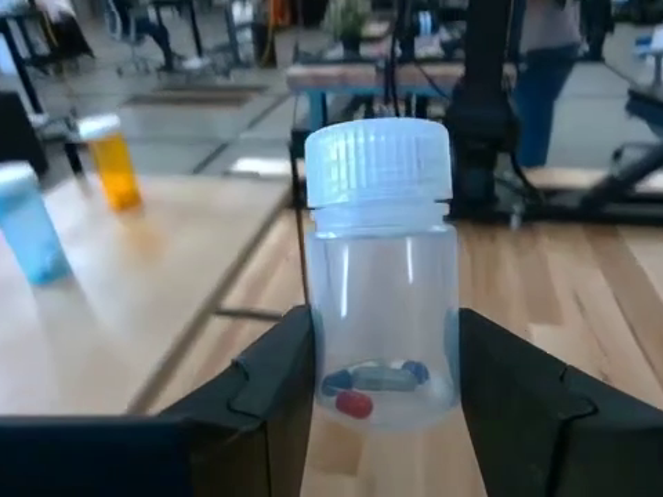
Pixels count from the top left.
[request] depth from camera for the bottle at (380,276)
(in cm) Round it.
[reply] 9 centimeters
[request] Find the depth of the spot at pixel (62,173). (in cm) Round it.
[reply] 321 centimeters
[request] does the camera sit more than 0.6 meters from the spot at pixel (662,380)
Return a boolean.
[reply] False
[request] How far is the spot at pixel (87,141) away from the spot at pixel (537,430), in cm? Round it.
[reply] 33 centimeters
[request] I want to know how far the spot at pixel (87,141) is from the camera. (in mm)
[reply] 308 millimeters
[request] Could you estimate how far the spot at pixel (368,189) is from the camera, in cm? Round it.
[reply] 9 centimeters
